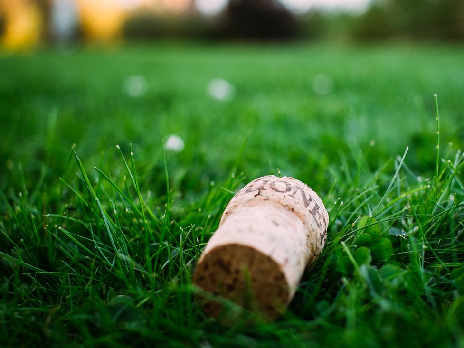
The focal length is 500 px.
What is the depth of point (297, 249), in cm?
14.0
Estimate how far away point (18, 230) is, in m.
0.188
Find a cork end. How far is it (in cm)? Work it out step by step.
Position in the image: (241, 281)
Edges: (196, 268), (290, 296)
Apparent size = sqrt((290 - 196)^2 + (296 - 268)^2) = 98 px
True size: about 2.7 cm
Distance = focal length * true size / apparent size = 500 * 2.7 / 98 = 13.8 cm
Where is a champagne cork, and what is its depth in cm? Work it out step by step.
Position in the image: (262, 246)
Edges: (213, 316), (306, 186)
Apparent size = sqrt((306 - 213)^2 + (316 - 186)^2) = 160 px
True size: about 4.4 cm
Distance = focal length * true size / apparent size = 500 * 4.4 / 160 = 13.8 cm
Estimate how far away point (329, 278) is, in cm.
15.7
